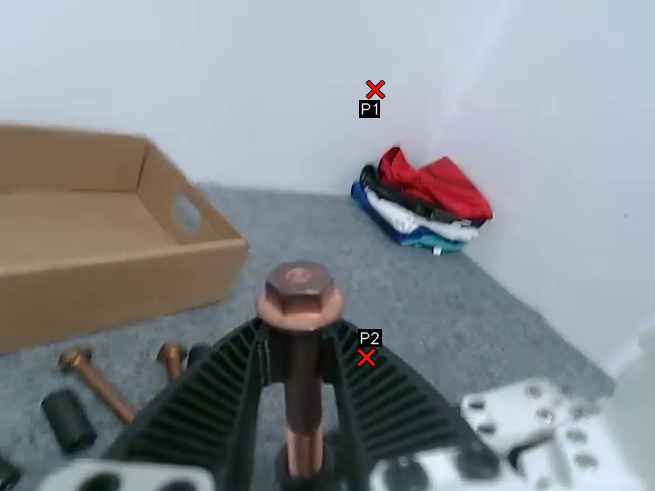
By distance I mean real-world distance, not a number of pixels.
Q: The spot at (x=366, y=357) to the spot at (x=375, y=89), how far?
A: roughly 60.8 cm
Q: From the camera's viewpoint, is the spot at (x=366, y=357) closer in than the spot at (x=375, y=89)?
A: yes
